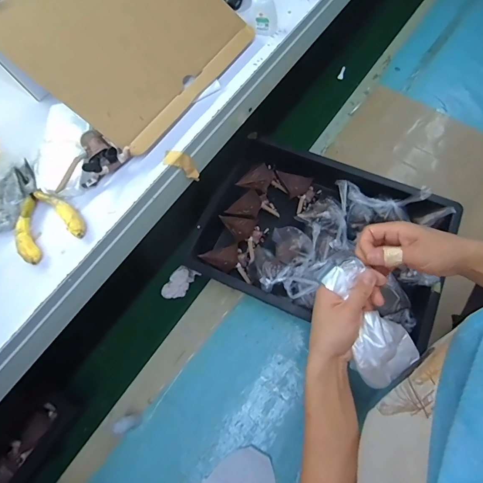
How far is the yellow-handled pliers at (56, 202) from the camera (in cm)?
37.1
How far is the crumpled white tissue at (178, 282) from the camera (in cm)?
69.3
